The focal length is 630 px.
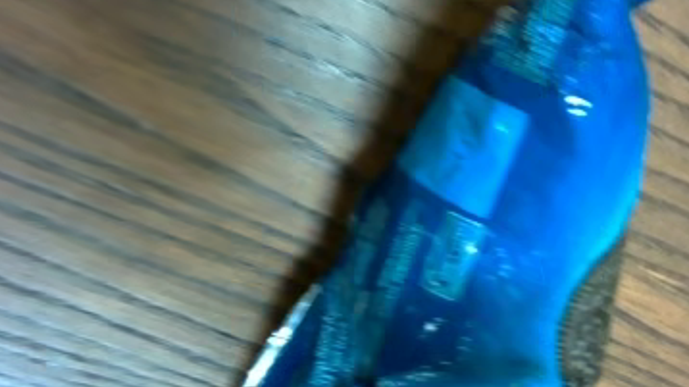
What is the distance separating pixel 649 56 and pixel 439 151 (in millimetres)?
61

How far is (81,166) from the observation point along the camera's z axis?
4.59 inches

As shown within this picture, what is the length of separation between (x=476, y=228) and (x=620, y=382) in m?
0.079

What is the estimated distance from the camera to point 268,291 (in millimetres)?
129

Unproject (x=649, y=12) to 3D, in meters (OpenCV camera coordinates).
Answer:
(0.068, -0.040, 0.133)

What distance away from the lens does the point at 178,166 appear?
0.394 feet

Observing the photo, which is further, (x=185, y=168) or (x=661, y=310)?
(x=661, y=310)

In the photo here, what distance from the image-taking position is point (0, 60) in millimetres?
110

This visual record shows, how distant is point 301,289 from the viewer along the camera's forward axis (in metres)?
0.131

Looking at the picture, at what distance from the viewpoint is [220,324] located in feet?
0.422

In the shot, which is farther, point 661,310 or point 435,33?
point 661,310

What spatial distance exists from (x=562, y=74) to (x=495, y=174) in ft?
0.070

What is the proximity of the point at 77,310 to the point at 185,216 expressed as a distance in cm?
2.6

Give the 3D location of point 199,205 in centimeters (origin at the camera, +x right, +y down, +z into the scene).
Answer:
(-2.7, 0.2, 12.2)

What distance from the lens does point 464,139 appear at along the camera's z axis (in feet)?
0.360

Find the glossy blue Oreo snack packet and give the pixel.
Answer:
(512, 218)

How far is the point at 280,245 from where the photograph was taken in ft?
0.418
